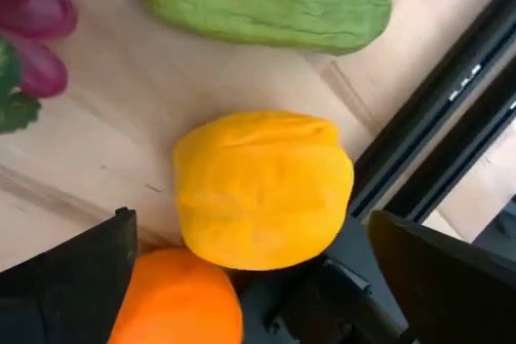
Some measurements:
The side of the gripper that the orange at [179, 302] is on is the left.
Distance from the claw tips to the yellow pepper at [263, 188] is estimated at 34mm.
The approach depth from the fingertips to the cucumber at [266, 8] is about 52mm.
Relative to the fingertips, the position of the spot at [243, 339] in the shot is lower.
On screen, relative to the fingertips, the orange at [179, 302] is lower.
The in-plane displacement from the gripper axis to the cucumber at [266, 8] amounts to 5mm right and 68mm up.
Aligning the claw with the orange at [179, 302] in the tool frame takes 34mm left and 62mm down.
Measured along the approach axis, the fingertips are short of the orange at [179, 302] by 31mm.
